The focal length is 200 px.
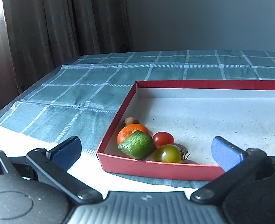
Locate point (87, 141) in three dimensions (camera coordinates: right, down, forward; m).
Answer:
(-0.075, 0.045, 0.292)

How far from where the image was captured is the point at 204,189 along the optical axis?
0.215ft

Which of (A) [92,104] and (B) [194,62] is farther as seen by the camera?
(B) [194,62]

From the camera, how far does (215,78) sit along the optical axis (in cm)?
41.7

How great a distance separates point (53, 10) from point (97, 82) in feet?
1.749

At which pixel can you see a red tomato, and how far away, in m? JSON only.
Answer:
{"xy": [163, 138], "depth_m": 0.240}

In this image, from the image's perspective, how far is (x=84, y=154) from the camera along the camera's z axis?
26.7cm

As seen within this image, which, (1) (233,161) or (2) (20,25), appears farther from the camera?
(2) (20,25)

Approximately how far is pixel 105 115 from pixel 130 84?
0.412 ft

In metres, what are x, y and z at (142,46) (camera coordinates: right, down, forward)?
(0.035, -0.454, 1.329)

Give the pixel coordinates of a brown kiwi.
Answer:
(131, 121)

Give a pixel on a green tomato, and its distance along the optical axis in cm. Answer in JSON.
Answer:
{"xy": [169, 153], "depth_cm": 20.8}

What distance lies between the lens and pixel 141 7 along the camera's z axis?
117.2cm

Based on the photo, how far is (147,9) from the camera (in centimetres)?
116.0

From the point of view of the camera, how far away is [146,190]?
0.210m

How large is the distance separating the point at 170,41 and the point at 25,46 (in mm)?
874

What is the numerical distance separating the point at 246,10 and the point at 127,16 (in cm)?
78.0

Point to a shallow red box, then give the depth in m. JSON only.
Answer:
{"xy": [151, 169], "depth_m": 0.208}

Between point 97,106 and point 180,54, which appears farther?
point 180,54

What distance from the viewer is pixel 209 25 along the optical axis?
40.92 inches

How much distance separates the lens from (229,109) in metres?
0.307
